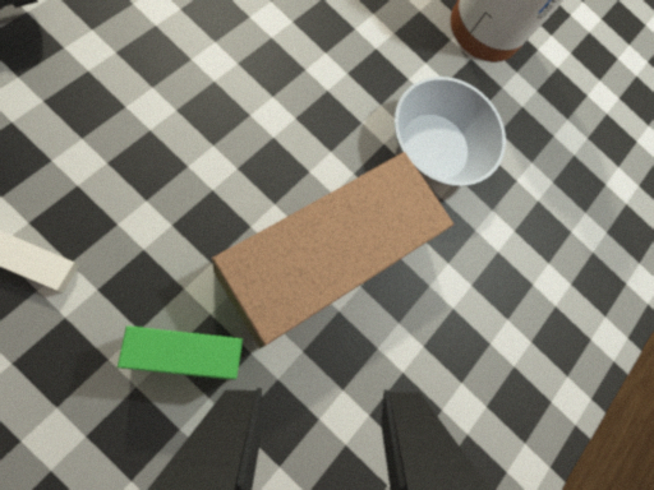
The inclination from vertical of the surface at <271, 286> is 90°.
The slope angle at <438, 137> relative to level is 0°.
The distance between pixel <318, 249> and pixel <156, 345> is 4 inches.
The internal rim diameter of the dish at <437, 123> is 3 inches.
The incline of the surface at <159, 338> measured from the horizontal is 0°.
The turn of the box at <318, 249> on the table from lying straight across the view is 33°.
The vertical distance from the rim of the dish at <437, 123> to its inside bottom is 1 inch.
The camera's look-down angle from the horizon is 71°.
